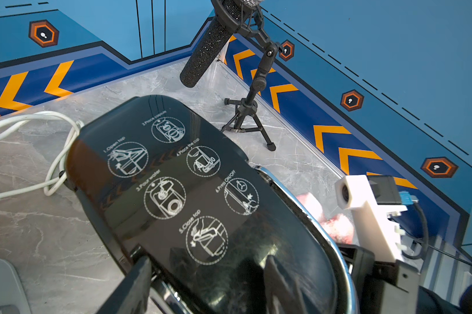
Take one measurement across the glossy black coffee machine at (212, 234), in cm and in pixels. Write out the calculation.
Actual span ~ 9.4 cm
Edges: (150, 295), (273, 176)
Span in the image = sqrt((273 - 150)**2 + (295 - 176)**2) = 171 px
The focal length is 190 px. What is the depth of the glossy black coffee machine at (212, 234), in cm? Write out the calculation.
Depth = focal length * actual span / span in the image = 190 * 9.4 / 171 = 10.4 cm
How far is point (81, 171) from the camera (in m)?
0.115
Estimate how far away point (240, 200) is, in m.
0.112
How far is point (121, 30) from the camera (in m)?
0.441
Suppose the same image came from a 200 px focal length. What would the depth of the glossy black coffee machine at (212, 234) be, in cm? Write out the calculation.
Depth = focal length * actual span / span in the image = 200 * 9.4 / 171 = 11.0 cm
